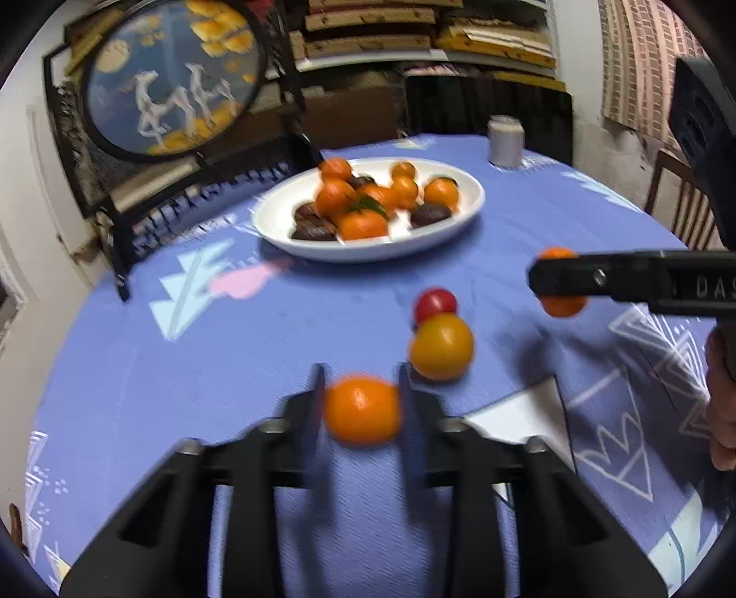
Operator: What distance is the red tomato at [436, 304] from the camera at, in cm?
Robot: About 17.0 cm.
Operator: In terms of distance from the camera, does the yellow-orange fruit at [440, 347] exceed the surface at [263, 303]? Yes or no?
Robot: no
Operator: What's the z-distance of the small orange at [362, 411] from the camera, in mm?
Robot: About 112 mm from the camera.
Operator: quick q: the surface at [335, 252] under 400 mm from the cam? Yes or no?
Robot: yes
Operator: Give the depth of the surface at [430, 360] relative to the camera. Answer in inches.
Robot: I'd estimate 5.5 in.
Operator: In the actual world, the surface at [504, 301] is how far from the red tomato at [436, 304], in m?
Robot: About 0.065 m, straight-line.
